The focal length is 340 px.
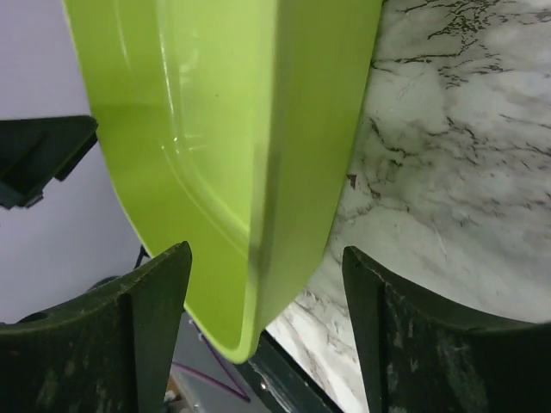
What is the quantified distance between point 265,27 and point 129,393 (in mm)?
103

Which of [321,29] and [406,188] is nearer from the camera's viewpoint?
[321,29]

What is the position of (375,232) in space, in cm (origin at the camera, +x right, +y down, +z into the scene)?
(5.6, 1.4, 19.2)

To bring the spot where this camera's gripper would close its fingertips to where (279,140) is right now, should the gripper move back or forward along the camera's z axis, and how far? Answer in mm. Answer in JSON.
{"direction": "back", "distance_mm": 36}

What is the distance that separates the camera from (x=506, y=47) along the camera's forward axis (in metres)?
0.116

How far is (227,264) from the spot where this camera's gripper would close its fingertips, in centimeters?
15.7

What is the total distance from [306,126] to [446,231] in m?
0.085

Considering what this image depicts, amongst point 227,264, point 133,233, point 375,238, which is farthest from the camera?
point 133,233

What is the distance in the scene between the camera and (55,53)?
1.717 ft

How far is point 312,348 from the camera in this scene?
29.3 centimetres

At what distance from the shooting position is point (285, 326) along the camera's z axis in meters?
0.321

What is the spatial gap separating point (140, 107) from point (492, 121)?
316 mm

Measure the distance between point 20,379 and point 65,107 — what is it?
24.73 inches

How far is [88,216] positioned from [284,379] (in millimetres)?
515

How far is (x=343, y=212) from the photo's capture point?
0.208 meters

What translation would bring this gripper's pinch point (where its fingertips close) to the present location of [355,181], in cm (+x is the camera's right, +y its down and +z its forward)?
(5.0, -3.5, 4.3)

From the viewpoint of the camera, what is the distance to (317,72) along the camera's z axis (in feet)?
0.380

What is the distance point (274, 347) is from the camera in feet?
1.188

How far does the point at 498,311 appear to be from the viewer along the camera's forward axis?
0.489ft

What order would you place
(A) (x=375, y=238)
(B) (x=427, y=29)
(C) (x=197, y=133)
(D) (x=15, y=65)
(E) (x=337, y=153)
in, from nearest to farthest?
(B) (x=427, y=29) < (E) (x=337, y=153) < (A) (x=375, y=238) < (C) (x=197, y=133) < (D) (x=15, y=65)

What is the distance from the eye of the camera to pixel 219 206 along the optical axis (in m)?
0.344

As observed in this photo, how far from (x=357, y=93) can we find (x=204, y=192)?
0.240 meters

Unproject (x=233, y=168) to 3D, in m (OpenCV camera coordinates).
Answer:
(-0.040, -0.036, 0.301)

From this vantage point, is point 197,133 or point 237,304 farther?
point 197,133

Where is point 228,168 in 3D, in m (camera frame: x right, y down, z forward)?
(-0.045, -0.037, 0.309)

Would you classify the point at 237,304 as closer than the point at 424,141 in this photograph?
No

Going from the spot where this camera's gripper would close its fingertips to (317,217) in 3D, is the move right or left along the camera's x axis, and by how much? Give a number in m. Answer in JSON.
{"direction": "right", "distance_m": 0.027}
